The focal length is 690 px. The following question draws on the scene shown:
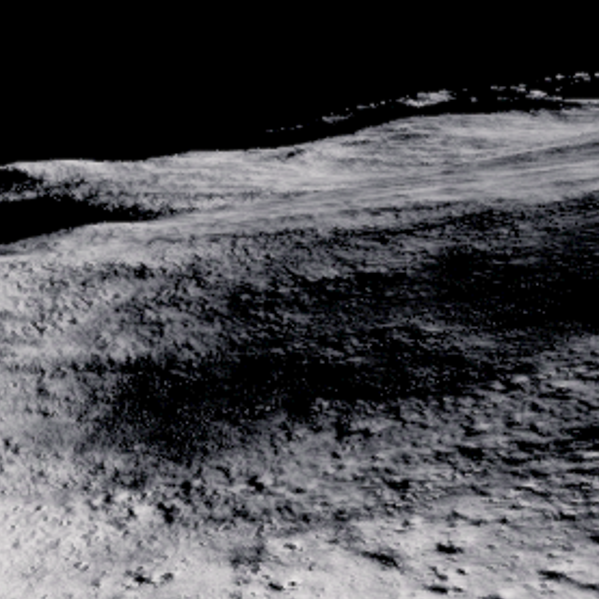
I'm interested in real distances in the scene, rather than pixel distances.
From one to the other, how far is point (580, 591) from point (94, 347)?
185 ft

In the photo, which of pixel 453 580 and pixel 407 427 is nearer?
pixel 453 580

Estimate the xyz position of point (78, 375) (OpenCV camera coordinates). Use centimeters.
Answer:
(-1777, 663, 5986)

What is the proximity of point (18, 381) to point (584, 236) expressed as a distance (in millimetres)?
49467

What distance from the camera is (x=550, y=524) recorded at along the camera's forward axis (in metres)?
19.1

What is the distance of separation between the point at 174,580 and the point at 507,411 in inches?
679

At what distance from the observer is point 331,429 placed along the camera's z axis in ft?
128

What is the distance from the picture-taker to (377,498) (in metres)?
27.1

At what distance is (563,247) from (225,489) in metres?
38.1

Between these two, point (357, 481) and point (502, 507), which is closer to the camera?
point (502, 507)

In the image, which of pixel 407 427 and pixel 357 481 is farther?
pixel 407 427

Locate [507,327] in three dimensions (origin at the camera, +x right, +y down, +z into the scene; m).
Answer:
(14.46, 2.07, 46.22)

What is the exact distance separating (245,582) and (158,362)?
39.5 m

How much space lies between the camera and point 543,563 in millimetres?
16706

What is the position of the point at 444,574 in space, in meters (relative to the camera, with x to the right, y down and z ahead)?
(4.03, 7.62, 18.10)

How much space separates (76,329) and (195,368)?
59.4 ft

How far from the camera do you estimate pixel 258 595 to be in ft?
67.2

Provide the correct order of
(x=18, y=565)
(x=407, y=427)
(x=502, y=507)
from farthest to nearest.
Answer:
(x=407, y=427) > (x=18, y=565) > (x=502, y=507)

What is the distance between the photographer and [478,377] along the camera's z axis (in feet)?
129

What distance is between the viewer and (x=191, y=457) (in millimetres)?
42271

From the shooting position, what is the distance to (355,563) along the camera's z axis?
68.9ft

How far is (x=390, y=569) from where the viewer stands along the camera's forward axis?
64.4 feet

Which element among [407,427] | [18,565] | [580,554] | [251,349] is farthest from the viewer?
[251,349]
